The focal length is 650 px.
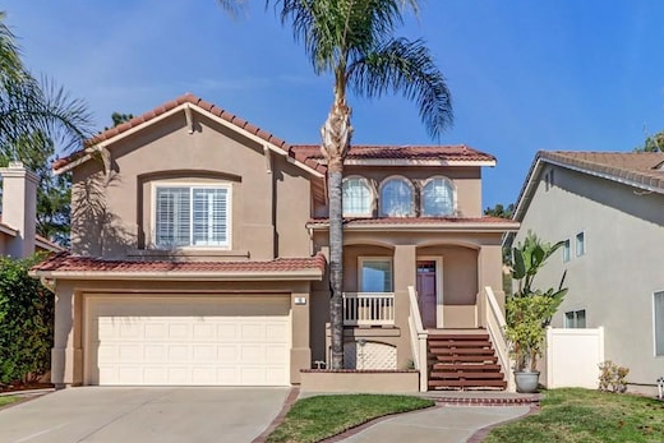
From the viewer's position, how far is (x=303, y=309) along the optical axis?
50.4 ft

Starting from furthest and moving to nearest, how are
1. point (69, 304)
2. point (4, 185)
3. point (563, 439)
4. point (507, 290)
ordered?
1. point (507, 290)
2. point (4, 185)
3. point (69, 304)
4. point (563, 439)

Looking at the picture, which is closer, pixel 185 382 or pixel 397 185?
pixel 185 382

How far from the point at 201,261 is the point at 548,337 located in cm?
863

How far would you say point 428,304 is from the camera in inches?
769

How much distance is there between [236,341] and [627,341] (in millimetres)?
9647

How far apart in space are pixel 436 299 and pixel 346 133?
6.39 metres

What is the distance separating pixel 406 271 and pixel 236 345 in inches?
196

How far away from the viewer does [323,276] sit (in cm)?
1600

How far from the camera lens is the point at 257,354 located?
51.2ft

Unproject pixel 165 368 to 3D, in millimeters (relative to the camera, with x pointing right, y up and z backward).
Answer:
(-4015, -3538, -15463)

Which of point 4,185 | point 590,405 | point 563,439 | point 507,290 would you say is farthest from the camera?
point 507,290

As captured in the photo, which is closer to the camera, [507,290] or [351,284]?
[351,284]

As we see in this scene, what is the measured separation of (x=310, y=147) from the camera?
21992mm

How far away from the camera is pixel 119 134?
16128 mm

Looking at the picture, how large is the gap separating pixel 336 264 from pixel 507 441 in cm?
720

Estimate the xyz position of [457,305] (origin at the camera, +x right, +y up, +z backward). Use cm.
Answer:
(366, -246, -1897)

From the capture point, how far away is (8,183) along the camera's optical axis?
23.7 m

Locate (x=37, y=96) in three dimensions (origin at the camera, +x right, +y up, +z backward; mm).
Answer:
(-6583, 2798, -14422)

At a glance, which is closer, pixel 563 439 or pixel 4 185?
pixel 563 439

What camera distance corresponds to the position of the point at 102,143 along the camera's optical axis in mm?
15957

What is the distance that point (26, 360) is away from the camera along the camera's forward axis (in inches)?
596

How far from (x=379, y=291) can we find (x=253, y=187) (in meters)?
5.06
